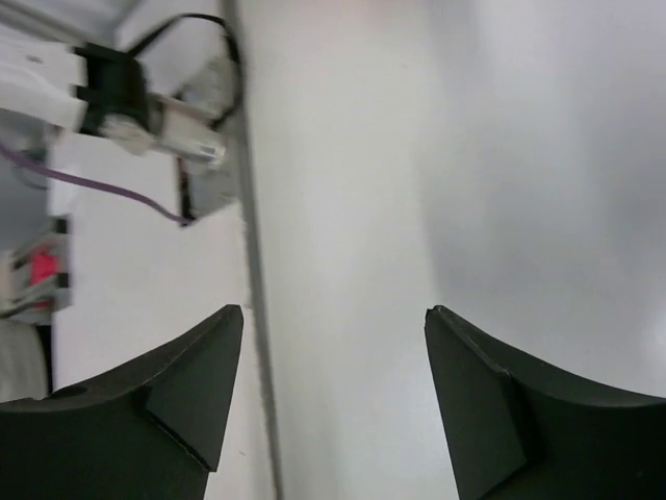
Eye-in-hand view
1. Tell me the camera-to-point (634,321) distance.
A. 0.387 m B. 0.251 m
B
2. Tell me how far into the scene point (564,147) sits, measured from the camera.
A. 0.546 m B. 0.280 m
B
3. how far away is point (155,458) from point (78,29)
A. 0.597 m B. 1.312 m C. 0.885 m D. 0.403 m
C
